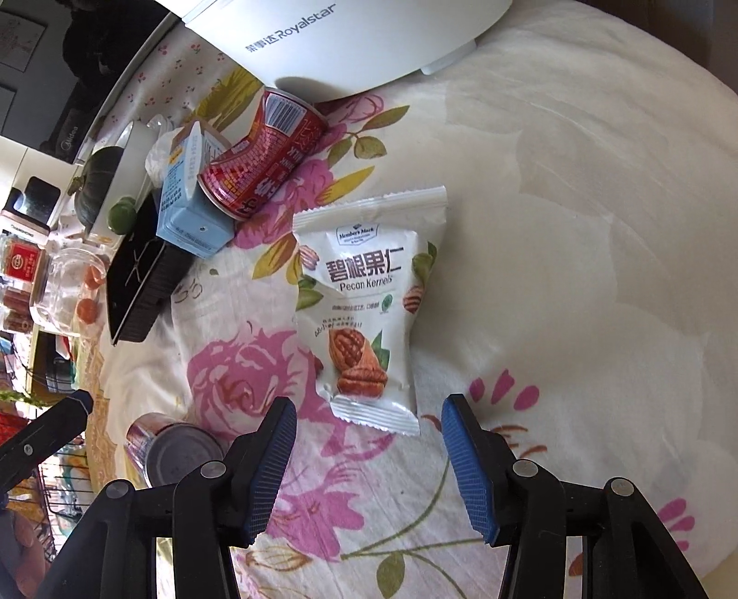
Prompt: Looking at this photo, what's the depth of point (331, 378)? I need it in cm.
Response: 14.1 centimetres

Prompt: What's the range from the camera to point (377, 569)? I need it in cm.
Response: 11.9 centimetres

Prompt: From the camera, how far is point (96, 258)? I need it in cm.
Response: 37.2 centimetres

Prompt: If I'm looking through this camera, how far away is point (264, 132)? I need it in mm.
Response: 182 millimetres

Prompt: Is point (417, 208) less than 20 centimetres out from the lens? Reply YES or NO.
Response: YES

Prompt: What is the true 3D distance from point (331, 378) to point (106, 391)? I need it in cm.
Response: 38.3 centimetres

